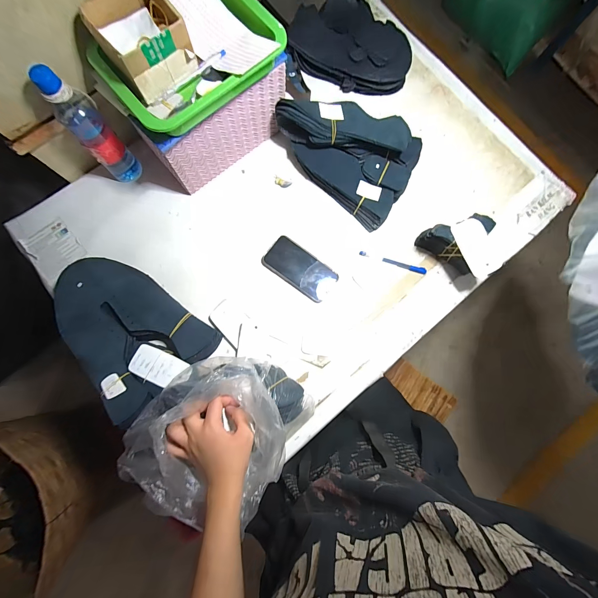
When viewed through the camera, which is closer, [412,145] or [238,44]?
[238,44]

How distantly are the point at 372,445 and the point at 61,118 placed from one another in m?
0.732

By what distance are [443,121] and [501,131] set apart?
140 millimetres

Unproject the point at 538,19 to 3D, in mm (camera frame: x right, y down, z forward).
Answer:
(1302, -1521, 1543)

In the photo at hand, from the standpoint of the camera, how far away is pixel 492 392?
1.360m

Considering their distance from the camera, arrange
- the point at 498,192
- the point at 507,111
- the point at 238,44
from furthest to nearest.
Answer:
the point at 507,111, the point at 498,192, the point at 238,44

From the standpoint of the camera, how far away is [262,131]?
60.0 centimetres

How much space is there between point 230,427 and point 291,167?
532mm

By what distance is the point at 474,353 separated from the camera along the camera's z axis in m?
1.423

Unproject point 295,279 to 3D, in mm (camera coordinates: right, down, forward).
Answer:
(-7, -40, 572)

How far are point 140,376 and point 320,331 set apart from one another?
336 millimetres

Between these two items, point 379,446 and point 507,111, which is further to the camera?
point 507,111

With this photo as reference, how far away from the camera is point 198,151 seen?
519 millimetres

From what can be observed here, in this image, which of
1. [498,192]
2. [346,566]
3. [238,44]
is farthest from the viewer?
[498,192]

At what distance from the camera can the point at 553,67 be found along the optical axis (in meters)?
1.705

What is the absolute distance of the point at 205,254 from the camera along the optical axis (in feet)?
1.947

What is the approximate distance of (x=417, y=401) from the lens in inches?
33.39

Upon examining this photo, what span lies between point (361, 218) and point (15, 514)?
74.57 inches

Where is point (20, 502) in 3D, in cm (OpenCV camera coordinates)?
(-124.8, 91.2, 126.8)

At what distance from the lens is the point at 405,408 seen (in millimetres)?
584

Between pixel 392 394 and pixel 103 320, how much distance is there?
0.612 m

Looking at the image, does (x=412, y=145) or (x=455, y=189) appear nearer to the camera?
(x=412, y=145)

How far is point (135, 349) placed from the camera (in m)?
0.509
